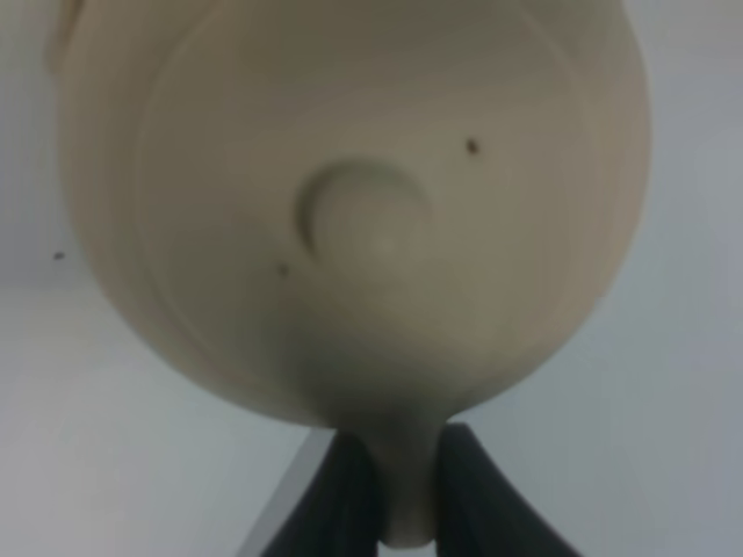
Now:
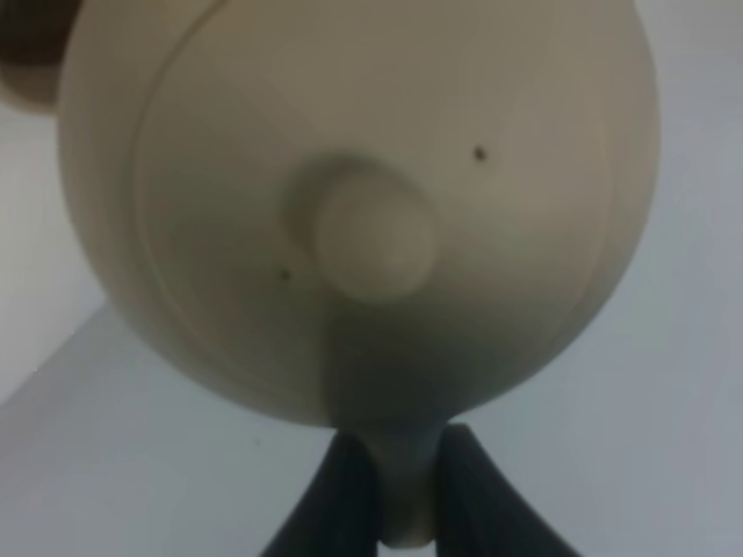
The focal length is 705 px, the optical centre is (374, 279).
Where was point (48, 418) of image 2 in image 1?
hidden
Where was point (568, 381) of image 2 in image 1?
out of view
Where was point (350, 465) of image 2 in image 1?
on the gripper
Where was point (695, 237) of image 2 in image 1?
out of view
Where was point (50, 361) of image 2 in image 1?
[297, 457]
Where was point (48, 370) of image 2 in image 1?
[297, 467]
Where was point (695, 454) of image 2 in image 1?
out of view
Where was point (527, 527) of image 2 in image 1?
on the gripper
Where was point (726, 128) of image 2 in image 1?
out of view
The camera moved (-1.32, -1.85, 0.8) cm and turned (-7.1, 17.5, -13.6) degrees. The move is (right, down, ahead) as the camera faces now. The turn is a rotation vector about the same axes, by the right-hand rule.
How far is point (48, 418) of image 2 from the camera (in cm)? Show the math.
Match in image 1: hidden, so can't triangulate
Estimated depth ≈ 42.1 cm
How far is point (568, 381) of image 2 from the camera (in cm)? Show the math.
Match in image 1: out of view, so can't triangulate
Estimated depth ≈ 42.5 cm
